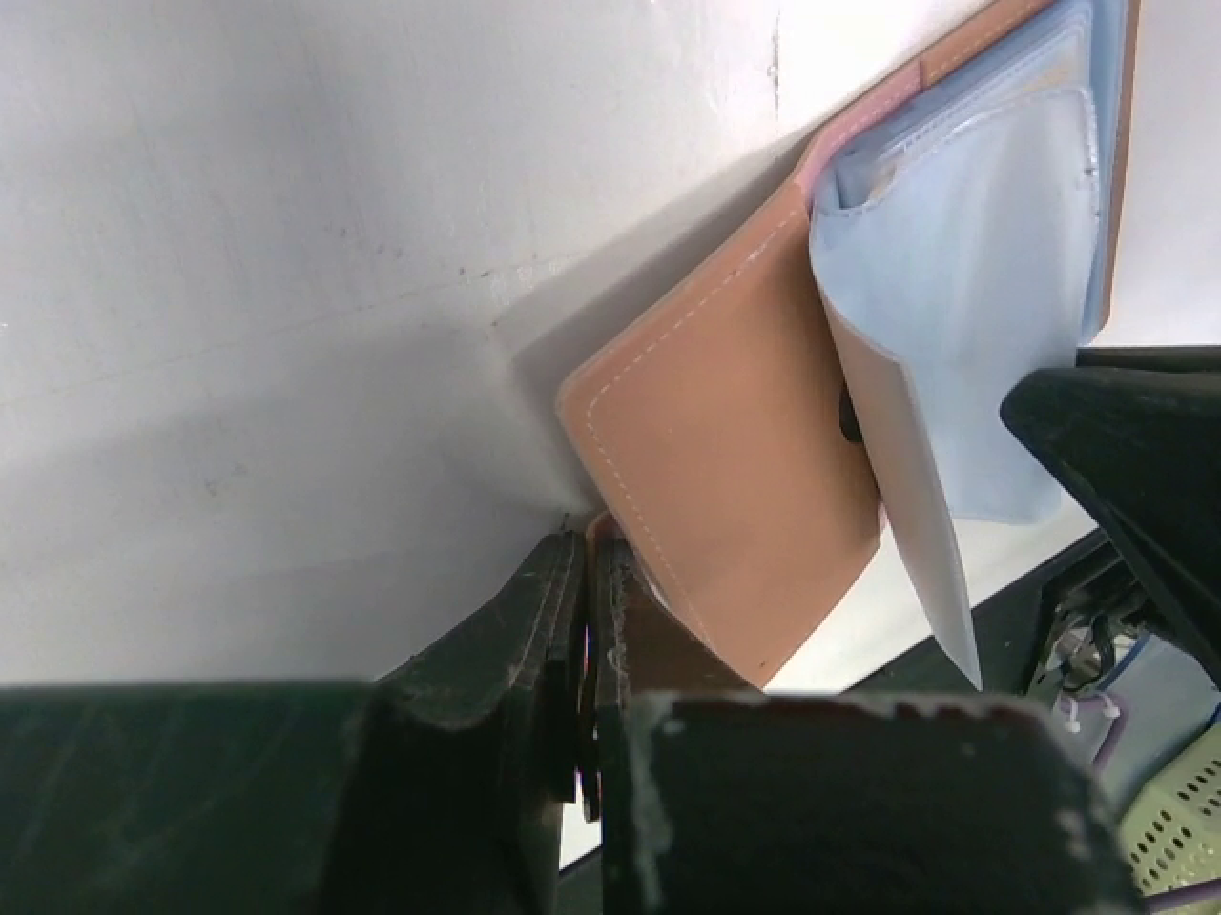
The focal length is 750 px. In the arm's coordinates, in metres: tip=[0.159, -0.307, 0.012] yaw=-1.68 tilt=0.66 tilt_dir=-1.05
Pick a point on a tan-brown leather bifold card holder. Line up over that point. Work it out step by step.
Tan-brown leather bifold card holder: pixel (926, 265)
Going straight down, the gripper lands at: (576, 536)
Gap right in the picture ≈ 0.063 m
Gap up in the picture ≈ 0.052 m
Picture right, in the arm's axes = (cos(yaw), sin(yaw)) = (cos(-1.68), sin(-1.68)) = (-0.109, -0.994)
Picture up, in the arm's axes = (-sin(yaw), cos(yaw)) = (0.994, -0.109)
Move = gap right · picture right + gap up · picture up = 0.063 · (-0.109, -0.994) + 0.052 · (0.994, -0.109) = (0.045, -0.068) m
Goal = tip + move = (0.159, -0.307) + (0.045, -0.068) = (0.204, -0.375) m
Length of the move = √(0.045² + (-0.068)²) = 0.082 m
Lined up before moving (within 0.02 m)? 0.082 ≥ 0.02, so no
